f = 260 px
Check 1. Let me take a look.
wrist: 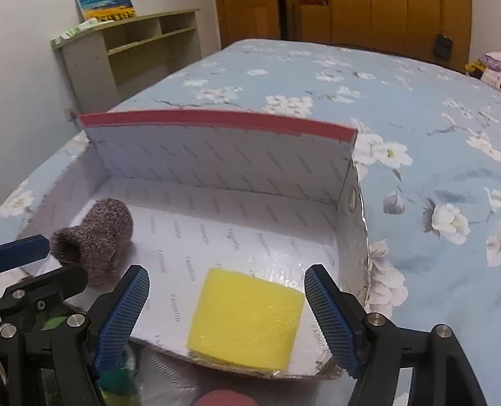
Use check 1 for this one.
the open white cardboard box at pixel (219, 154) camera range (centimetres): 22.7
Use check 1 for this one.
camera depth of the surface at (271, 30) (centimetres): 258.6
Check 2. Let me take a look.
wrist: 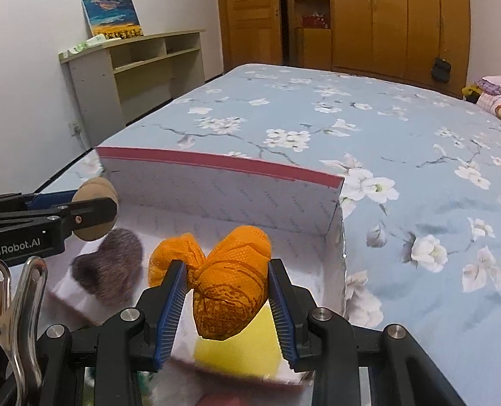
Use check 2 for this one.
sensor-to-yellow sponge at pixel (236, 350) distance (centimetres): 16.7
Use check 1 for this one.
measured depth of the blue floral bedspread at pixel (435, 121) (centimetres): 40.6
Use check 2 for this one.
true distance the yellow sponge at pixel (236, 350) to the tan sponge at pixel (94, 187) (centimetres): 16.3
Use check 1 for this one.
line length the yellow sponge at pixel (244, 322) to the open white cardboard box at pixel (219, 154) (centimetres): 14.5
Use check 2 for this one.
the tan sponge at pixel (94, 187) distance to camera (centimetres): 16.9
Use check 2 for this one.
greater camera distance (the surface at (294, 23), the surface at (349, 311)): surface at (294, 23)
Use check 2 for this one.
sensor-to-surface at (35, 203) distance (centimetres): 14.7
